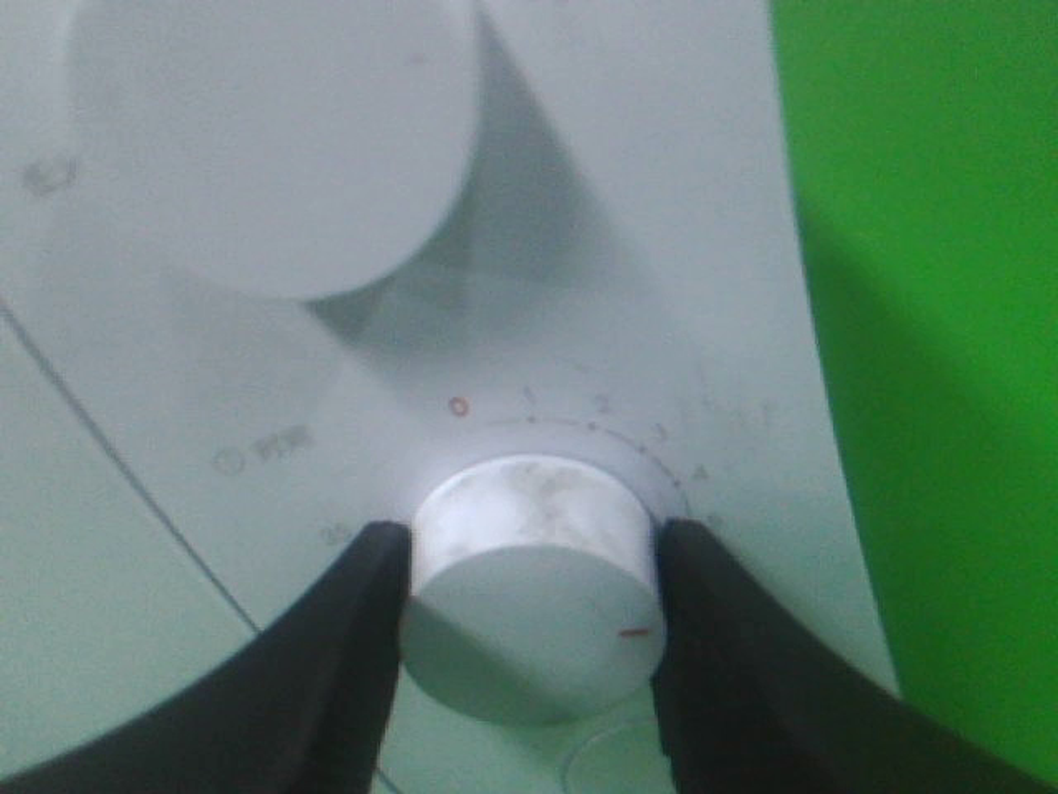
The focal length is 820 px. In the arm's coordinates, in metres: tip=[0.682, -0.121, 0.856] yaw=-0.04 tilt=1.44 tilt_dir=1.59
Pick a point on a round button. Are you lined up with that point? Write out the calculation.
Round button: at (285, 144)
Spot straight below the gripper: (530, 580)
Offset right in the image ~ 0.001 m
Offset up in the image ~ -0.011 m (as if seen from straight overhead; perspective puts the point's pixel above the landing spot)
Image right, in the arm's axes = (cos(yaw), sin(yaw)) = (cos(-0.04), sin(-0.04)) = (0.999, -0.040)
Image up, in the arm's axes = (-sin(yaw), cos(yaw)) = (0.040, 0.999)
Move = offset right * image right + offset up * image up = 0.001 * (0.999, -0.040) + (-0.011) * (0.040, 0.999) = (0.001, -0.011) m
Target = tip + move = (0.682, -0.121) + (0.001, -0.011) = (0.683, -0.132) m
Length of the move = sqrt(0.001**2 + (-0.011)**2) = 0.011 m
Lined up (within 0.02 m)? 0.011 < 0.02, so yes
